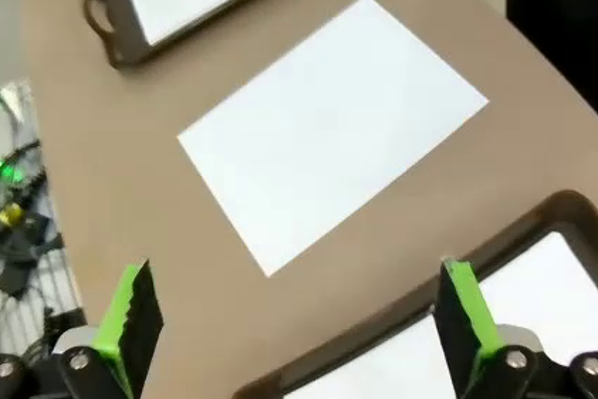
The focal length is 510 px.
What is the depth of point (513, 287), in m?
0.422
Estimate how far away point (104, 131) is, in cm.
64.6
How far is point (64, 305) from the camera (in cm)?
68.8
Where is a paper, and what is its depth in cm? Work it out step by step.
Position in the image: (357, 104)
Edges: (223, 207), (428, 48)
Span in pixels = √((428 - 223)² + (207 - 48)²) = 259 px
Physical span ≈ 29.3 cm
Distance = focal length · physical span / span in pixels = 510 · 29.3 / 259 = 57.7 cm
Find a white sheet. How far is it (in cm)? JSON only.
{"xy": [385, 398], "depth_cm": 40.9}
